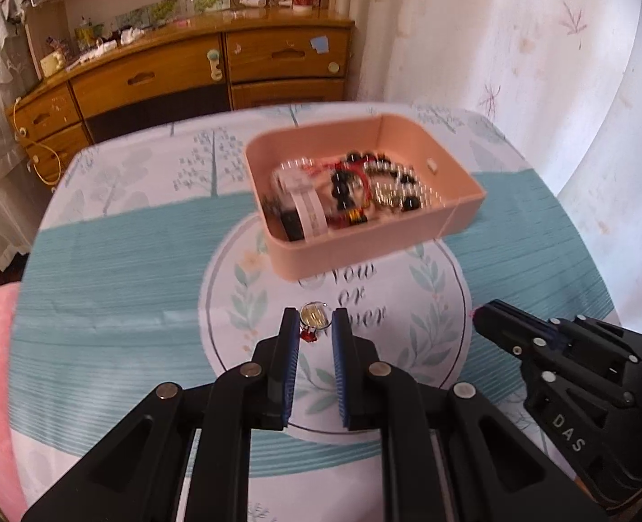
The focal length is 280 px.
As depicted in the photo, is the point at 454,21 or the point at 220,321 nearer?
the point at 220,321

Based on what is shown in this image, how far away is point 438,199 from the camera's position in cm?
24.3

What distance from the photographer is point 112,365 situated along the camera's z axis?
0.145m

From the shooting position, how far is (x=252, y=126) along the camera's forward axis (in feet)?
0.975

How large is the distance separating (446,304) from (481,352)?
0.046 metres

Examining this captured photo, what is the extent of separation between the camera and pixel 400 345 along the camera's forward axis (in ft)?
0.569

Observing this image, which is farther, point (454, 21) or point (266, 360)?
point (454, 21)

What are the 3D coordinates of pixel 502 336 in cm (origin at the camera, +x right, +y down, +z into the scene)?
(9.8, 4.3, 12.4)

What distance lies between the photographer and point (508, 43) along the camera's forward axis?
0.255 meters

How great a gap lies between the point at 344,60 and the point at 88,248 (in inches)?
28.83

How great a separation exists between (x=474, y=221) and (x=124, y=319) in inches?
12.32

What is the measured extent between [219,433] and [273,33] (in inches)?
29.83

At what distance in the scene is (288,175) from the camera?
0.179 m

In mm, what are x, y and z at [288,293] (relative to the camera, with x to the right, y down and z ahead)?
(-22, 22, 189)

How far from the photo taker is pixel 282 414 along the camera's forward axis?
6.5 centimetres

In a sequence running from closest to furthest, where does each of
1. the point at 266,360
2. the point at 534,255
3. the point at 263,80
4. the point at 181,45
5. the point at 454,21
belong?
the point at 266,360, the point at 534,255, the point at 454,21, the point at 181,45, the point at 263,80

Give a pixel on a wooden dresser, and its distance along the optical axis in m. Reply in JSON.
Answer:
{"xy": [188, 77], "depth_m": 0.551}

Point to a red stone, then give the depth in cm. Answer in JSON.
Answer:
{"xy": [309, 336], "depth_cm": 17.4}

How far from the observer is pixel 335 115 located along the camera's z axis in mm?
324
